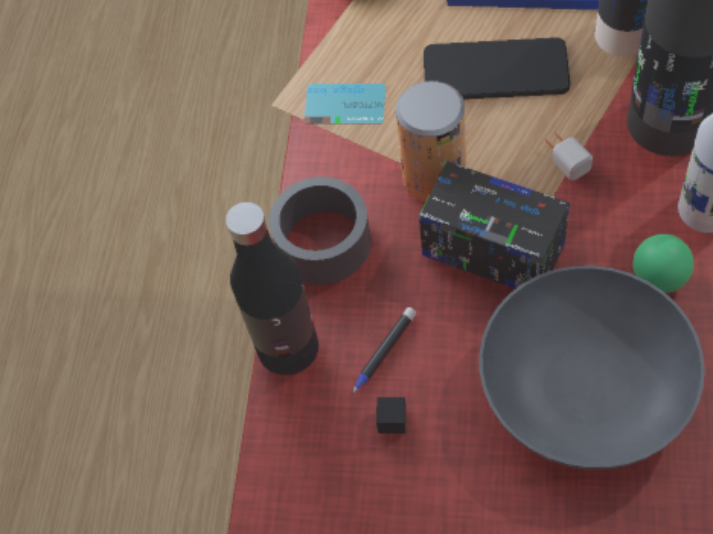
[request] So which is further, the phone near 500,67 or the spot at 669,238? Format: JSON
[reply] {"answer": "phone near 500,67"}
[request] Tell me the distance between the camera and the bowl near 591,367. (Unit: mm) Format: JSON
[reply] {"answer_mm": 1073}
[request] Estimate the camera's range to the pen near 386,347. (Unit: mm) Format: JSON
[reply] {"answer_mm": 1097}
